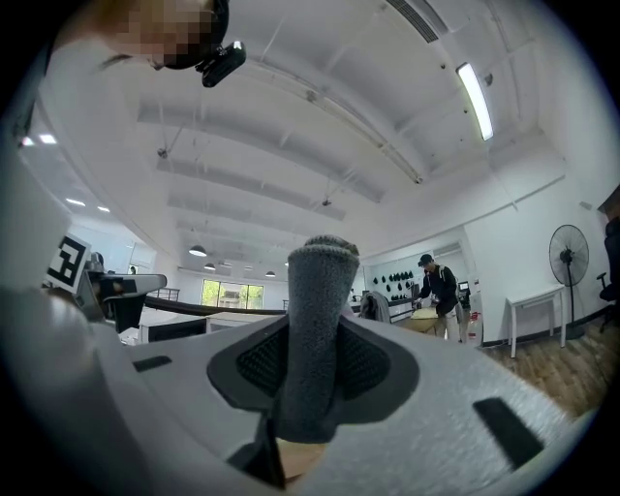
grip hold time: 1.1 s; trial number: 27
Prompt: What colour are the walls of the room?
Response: The walls are white.

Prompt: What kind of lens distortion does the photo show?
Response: Strong fisheye distortion with dark corners

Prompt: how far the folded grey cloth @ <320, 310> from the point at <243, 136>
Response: Around 2.95 m, point to point.

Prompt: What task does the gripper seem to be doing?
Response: Holding a rolled or folded cloth

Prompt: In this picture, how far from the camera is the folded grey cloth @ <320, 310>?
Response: Depth: 0.08 m.

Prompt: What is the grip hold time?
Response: 1.1 s

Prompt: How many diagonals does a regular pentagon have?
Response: A regular pentagon has five diagonals.

